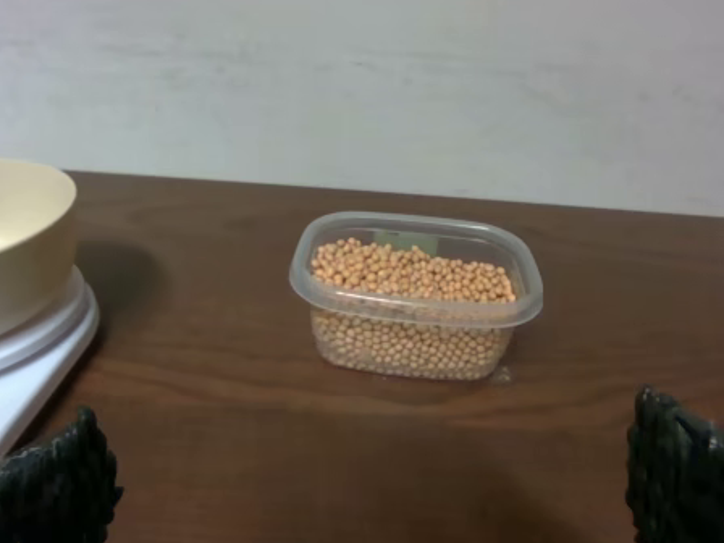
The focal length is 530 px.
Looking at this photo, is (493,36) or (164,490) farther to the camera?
(493,36)

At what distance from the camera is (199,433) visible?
30.4cm

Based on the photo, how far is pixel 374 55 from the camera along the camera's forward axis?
0.538m

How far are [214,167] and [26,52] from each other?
223 millimetres

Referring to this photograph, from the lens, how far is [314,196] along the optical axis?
599 mm

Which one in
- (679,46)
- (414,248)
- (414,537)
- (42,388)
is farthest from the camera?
(679,46)

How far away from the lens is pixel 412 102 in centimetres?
56.2

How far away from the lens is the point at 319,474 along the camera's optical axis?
28.6cm

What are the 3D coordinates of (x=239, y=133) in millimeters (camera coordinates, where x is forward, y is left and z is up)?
(586, 137, 155)

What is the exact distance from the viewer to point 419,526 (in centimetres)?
26.3

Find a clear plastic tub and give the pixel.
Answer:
(414, 353)

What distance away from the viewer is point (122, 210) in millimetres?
542

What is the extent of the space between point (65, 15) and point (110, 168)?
6.51 inches

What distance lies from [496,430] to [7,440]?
0.272 metres

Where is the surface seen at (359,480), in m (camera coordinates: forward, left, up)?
(0.283, 0.001, -0.113)

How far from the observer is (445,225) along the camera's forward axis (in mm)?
393

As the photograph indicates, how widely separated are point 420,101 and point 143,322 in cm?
36.0
